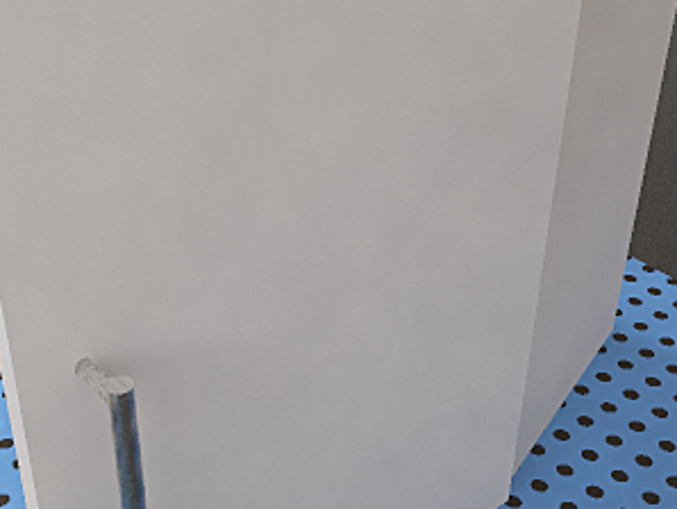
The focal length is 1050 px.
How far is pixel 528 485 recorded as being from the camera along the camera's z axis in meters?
0.733

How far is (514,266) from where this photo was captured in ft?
1.960

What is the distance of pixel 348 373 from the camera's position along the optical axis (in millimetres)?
536

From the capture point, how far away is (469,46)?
0.491m

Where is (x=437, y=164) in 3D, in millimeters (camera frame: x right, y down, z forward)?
(47, -43, 512)

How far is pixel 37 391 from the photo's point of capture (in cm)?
40.3

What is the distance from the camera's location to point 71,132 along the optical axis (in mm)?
364

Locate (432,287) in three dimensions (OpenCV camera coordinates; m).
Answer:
(0.048, 0.017, 0.553)

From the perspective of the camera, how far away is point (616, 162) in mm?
728

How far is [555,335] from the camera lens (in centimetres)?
72.5

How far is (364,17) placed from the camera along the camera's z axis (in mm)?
438
